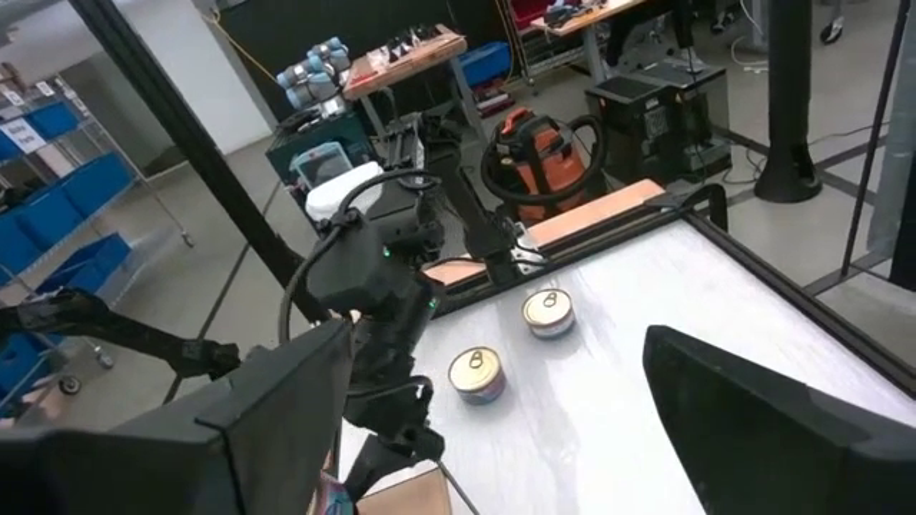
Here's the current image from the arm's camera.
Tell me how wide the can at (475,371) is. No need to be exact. Approx. 3 inches.
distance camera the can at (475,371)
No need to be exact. Approx. 28 inches.
